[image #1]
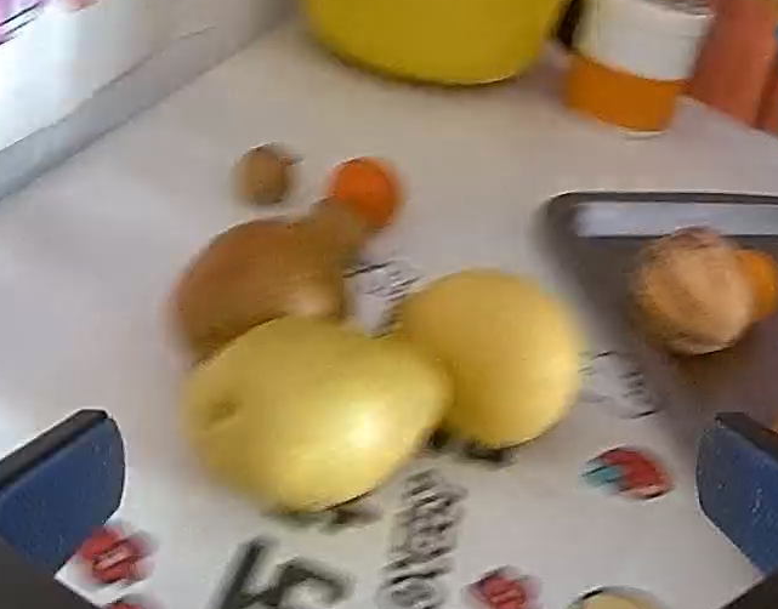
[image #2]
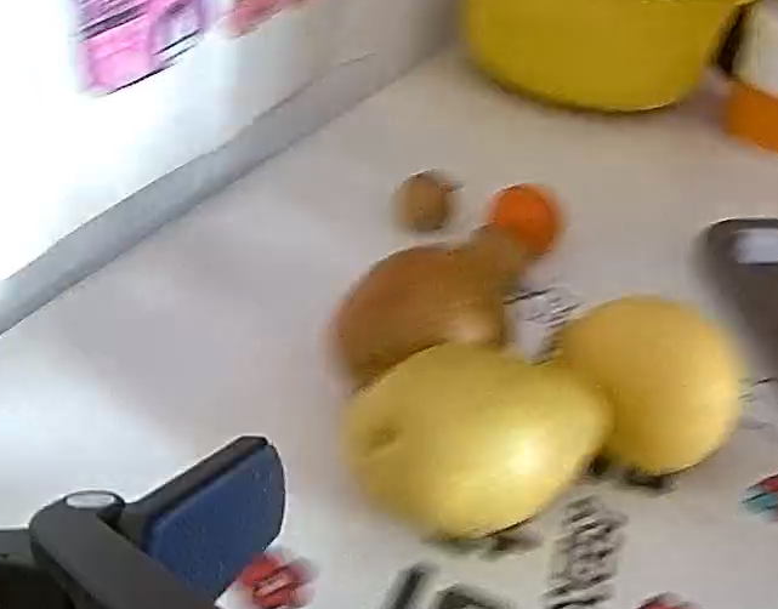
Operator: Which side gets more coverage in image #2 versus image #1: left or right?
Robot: left
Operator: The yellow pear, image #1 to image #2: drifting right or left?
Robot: right
